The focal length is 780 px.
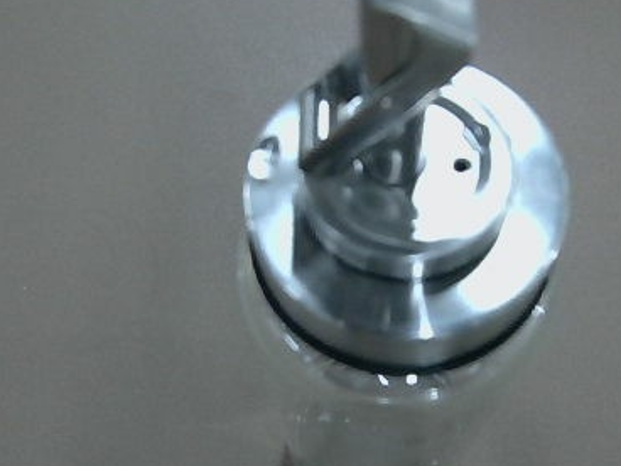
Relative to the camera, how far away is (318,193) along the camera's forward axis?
0.11 meters

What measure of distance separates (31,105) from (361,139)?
26.2 cm

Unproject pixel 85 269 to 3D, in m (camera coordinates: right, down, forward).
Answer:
(-0.085, 0.014, 0.299)

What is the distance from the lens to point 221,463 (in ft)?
0.87

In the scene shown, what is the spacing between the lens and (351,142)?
0.345 ft

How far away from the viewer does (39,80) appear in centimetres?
33.9

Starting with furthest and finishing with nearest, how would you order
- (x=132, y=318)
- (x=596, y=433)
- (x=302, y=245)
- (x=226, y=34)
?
(x=226, y=34) > (x=132, y=318) > (x=596, y=433) > (x=302, y=245)

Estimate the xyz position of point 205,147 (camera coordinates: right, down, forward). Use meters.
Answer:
(-0.043, -0.034, 0.322)

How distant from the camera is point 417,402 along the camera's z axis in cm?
13.5

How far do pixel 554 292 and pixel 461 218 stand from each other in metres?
0.19

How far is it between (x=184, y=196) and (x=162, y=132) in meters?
0.03

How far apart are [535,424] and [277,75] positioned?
177 mm

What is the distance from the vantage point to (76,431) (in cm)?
27.1

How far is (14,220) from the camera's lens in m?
0.31

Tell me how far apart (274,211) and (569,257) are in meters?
0.20

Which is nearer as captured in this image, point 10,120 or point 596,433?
point 596,433

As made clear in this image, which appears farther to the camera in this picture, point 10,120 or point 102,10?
point 102,10

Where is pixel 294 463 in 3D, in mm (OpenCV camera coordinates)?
(-6, 79, 264)

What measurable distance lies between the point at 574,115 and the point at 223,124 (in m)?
0.15

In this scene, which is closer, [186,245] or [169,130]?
[186,245]

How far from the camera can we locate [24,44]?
34.8cm

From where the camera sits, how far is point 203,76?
0.34m

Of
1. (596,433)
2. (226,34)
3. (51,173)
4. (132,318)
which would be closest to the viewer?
(596,433)
